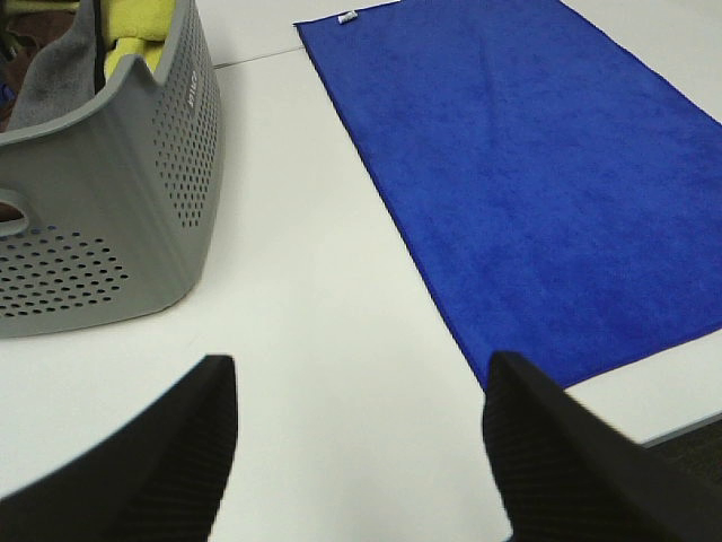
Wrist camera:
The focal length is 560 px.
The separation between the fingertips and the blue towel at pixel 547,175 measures 44 cm.
